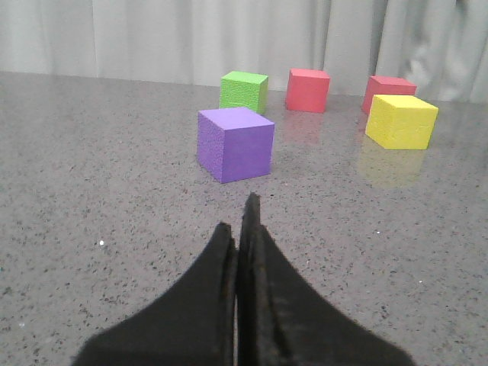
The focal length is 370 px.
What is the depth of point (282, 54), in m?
0.734
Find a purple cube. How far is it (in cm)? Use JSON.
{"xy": [236, 136], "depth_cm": 36.4}
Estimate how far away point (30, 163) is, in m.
0.384
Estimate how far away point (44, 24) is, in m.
0.688
